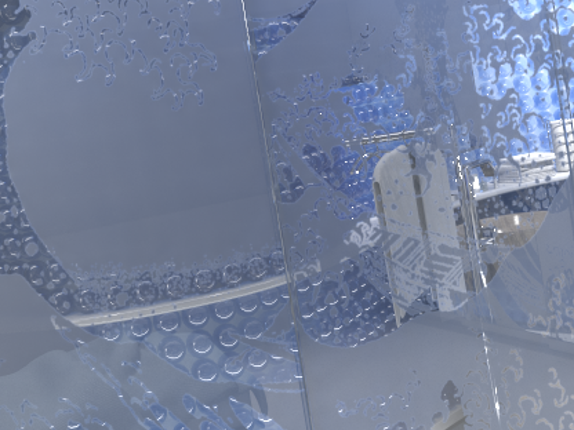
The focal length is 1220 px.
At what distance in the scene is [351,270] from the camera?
3.82 meters

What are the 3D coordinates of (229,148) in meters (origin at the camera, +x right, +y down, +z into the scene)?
(-0.17, -0.20, 3.67)

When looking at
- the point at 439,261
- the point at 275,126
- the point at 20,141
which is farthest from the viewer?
the point at 439,261

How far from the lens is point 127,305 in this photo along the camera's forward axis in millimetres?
3562

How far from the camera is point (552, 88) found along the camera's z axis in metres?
4.10

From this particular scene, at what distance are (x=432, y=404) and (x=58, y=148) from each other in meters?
1.45

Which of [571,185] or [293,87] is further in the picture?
[571,185]

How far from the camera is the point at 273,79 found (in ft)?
12.1

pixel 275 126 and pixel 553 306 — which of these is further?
pixel 553 306

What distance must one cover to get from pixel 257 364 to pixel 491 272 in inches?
33.5

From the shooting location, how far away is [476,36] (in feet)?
13.1

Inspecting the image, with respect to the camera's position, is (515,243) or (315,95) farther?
(515,243)

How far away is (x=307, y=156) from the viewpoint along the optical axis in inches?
148

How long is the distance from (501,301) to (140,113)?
1352 millimetres

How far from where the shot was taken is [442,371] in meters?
3.96

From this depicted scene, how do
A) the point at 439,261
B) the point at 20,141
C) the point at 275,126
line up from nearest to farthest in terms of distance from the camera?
1. the point at 20,141
2. the point at 275,126
3. the point at 439,261

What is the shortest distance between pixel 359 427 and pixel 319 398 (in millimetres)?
168

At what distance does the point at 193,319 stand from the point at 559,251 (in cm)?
128

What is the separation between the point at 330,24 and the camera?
3.77 meters

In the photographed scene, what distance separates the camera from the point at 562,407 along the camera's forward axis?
4153 millimetres

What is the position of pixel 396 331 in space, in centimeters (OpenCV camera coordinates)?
(34, 36, 389)

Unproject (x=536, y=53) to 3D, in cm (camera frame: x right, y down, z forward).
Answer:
(82, -53, 407)

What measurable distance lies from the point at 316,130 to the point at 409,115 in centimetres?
32
